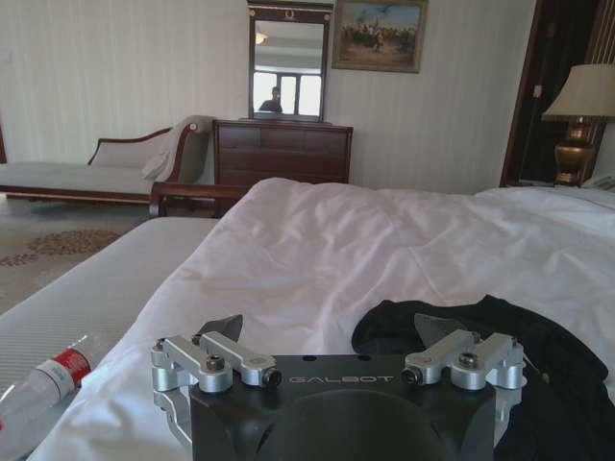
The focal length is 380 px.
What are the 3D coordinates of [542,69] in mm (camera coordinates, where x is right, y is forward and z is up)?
(2024, 3259, 1441)

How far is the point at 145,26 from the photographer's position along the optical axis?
129.98 inches

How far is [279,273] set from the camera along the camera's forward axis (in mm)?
713

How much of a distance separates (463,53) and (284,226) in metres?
3.233

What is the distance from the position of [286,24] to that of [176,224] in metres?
2.456

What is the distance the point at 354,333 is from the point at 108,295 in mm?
751

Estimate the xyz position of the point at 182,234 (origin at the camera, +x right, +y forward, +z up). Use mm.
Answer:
(-497, 1485, 3)

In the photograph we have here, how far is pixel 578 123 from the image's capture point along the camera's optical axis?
2.357 metres

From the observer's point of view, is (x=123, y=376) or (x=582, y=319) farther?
(x=582, y=319)

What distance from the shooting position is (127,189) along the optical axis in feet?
9.711

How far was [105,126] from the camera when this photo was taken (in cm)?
353.9

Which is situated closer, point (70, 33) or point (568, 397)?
point (568, 397)

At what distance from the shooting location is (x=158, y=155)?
3.087 m

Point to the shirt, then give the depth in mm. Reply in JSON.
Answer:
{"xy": [548, 356], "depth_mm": 466}

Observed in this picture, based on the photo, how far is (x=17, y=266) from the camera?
7.111ft

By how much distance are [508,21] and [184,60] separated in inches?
114.45

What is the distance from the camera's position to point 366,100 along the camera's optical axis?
350.5 cm

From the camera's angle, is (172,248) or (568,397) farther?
(172,248)
